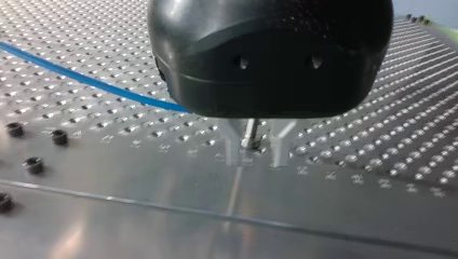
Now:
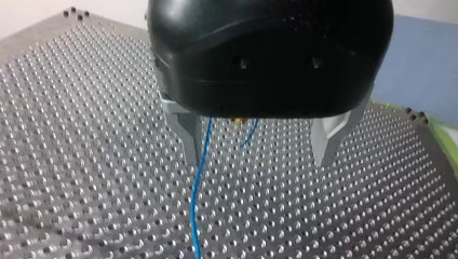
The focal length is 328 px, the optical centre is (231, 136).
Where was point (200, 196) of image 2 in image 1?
hidden
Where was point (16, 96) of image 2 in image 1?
out of view
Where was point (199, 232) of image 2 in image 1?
hidden
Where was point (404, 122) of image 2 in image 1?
[406, 22]
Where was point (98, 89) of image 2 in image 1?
out of view
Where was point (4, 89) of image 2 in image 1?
out of view
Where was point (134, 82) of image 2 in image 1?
out of view
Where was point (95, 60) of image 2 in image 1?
out of view
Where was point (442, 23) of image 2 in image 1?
out of view
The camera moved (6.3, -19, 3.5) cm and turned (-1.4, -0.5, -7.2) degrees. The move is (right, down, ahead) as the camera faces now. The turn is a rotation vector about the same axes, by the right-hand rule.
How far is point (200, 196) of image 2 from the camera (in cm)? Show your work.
In image 1: hidden, so can't triangulate
Depth ≈ 38.4 cm
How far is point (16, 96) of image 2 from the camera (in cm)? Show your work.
In image 1: out of view, so can't triangulate
Depth ≈ 44.4 cm
